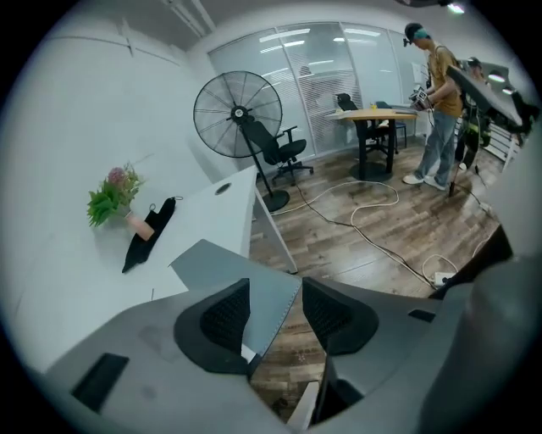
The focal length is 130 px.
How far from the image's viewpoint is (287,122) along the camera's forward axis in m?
1.757

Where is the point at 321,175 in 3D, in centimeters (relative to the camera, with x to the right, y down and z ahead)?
(64.3, -54.9, 161.5)

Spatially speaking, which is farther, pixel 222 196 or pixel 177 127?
pixel 177 127

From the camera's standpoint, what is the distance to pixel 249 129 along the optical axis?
40.09 inches

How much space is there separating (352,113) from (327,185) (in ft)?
2.632

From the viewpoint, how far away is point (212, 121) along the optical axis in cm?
85.8

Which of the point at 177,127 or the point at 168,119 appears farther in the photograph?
the point at 177,127

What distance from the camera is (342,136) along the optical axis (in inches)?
73.79

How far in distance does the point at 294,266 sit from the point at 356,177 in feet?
4.232

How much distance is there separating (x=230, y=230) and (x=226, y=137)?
1.083 m

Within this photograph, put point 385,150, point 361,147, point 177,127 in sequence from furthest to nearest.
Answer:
point 385,150
point 361,147
point 177,127

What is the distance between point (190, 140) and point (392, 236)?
72.51 inches

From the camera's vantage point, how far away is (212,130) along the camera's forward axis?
89.7 cm

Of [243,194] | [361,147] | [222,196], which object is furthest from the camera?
[361,147]

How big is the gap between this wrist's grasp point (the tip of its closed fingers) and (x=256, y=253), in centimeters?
103.6

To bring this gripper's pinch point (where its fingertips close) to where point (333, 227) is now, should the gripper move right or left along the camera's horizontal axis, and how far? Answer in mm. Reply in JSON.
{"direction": "right", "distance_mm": 488}

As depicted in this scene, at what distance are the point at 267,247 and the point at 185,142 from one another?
115.3cm

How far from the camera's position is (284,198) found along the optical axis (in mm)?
1459

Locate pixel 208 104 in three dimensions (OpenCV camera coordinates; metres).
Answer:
(-0.519, -0.905, 0.773)

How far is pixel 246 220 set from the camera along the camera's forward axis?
24.4 centimetres

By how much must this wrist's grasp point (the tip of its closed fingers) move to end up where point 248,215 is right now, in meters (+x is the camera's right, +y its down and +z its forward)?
(-0.059, -0.056, 0.150)

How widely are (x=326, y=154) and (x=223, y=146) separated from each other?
182.2 centimetres

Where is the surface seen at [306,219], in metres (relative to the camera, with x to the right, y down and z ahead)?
(0.313, 0.028, 1.166)

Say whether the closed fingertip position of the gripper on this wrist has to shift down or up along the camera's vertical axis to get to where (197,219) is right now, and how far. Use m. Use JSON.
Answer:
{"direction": "up", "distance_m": 0.047}

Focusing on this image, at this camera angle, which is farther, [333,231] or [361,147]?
[361,147]

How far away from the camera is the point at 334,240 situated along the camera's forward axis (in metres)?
0.922

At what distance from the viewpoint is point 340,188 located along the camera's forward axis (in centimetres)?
130.6
